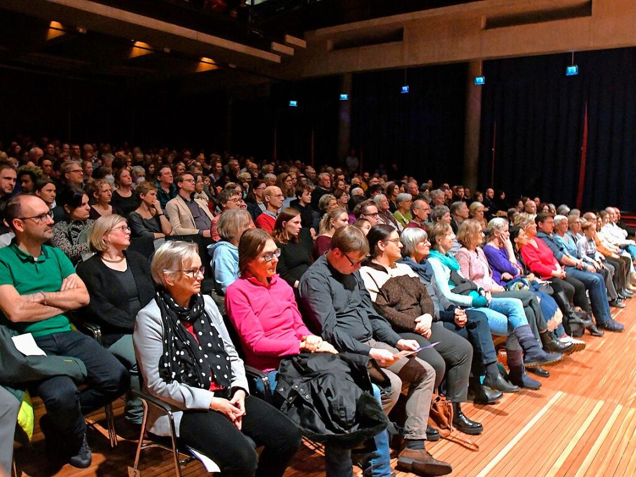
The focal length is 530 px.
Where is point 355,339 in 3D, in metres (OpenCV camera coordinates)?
(0.17, 0.46, 2.40)

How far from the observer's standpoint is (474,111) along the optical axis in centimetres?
1096

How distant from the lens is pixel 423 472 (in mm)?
2293

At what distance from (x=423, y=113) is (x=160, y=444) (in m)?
11.1

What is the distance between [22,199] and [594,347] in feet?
13.7

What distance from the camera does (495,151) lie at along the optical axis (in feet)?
35.9

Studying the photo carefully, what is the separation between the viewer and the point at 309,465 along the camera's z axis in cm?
233

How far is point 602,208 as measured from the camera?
9.81m

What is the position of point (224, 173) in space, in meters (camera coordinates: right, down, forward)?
(-1.49, -1.03, 8.39)

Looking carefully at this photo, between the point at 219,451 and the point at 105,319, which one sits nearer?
the point at 219,451

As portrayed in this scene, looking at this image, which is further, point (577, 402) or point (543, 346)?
point (543, 346)

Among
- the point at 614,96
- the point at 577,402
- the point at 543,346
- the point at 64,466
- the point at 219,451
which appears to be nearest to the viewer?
the point at 219,451

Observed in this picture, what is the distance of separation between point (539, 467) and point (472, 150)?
9369 millimetres

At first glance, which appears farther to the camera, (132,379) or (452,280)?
(452,280)

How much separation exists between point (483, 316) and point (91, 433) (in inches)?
84.5

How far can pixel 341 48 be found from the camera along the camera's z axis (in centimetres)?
1134

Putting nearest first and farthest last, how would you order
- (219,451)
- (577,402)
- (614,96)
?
(219,451) → (577,402) → (614,96)

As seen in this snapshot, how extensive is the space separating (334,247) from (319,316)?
337mm

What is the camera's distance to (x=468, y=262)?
12.0 ft

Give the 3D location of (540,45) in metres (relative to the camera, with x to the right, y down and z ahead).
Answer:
(3.77, -3.27, 8.96)

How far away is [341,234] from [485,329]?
118cm

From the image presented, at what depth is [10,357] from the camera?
189cm

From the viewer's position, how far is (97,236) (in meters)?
2.45
